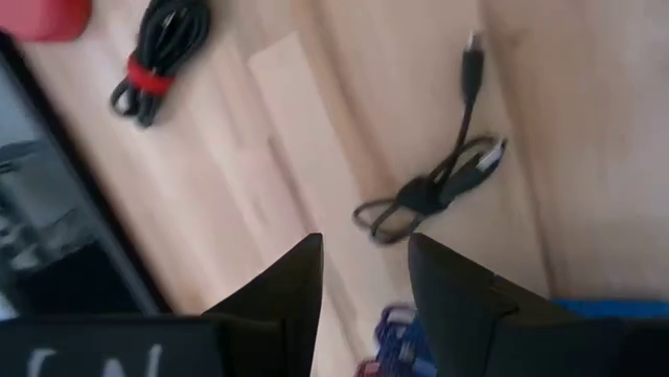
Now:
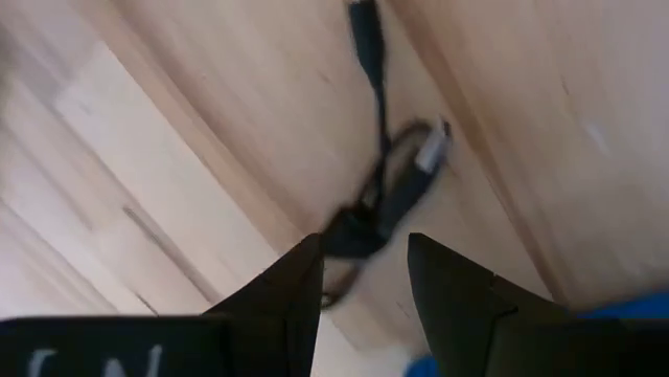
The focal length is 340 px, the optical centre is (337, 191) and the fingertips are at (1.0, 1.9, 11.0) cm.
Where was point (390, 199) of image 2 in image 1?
[451, 182]
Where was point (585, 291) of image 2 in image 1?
[575, 288]
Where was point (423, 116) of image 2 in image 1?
[492, 133]
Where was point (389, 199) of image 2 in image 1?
[450, 181]
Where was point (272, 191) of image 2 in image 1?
[373, 154]
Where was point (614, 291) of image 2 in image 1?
[596, 295]
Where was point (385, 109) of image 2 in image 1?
[468, 122]
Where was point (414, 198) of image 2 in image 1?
[470, 186]
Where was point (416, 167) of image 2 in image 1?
[476, 166]
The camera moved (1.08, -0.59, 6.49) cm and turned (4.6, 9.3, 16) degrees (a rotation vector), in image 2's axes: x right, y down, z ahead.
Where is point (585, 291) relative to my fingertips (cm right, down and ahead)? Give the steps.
Same point in image 1: (575, 288)
Lens distortion: small
Without the rotation = (575, 288) rotated by (-4.6, -9.3, -16) degrees = (523, 250)
Parallax in x = 523 - 585 = -62 px
Pixels from centre = 523 - 337 = 186 px
Depth = (focal length * move right - pixels from centre * move ahead) / parallax = (340 * 1.08 - 186 * 6.49) / (-62) = (367.2 - 1207.14) / (-62) = -839.94 / (-62) = 13.5 cm
Right of the camera: about 10.0 cm
Down from the camera: about 4.0 cm
Offset = (right, down, depth) - fingertips = (10.0, 4.0, 13.5) - (1.0, 1.9, 11.0) = (9.0, 2.1, 2.5) cm
Between the fingers? no
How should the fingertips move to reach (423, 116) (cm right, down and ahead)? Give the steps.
Same point in image 1: (492, 133)
Lens distortion: small, but the parallax is too slight for a reliable depth
Depth by eye: about 11.9 cm
Right of the camera = (x - centre x) * depth / focal length = (423 - 337) * 11.9 / 340 = 3.0 cm
Down from the camera = (y - centre y) * depth / focal length = (116 - 191) * 11.9 / 340 = -2.6 cm
Offset = (right, down, depth) - fingertips = (3.0, -2.6, 11.9) - (1.0, 1.9, 11.0) = (2.0, -4.5, 0.9) cm
Between the fingers? no
